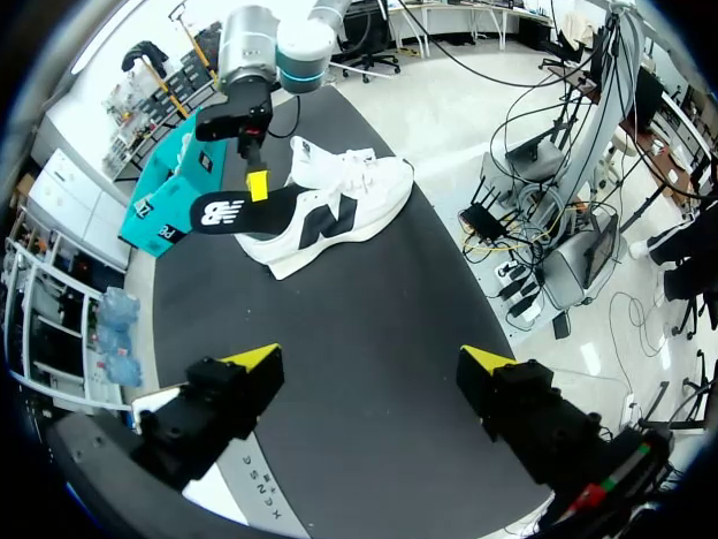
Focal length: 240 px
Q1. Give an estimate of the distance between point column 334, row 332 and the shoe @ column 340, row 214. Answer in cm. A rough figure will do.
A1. I'd say 17 centimeters.

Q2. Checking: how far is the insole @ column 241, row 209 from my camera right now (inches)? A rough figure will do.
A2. Maybe 12 inches.

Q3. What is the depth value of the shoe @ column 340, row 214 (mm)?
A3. About 338 millimeters.

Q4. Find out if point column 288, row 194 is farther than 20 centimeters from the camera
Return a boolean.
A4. true

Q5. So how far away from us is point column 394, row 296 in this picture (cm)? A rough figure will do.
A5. Roughly 34 centimeters.

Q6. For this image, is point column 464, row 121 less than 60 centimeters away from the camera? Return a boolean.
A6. false

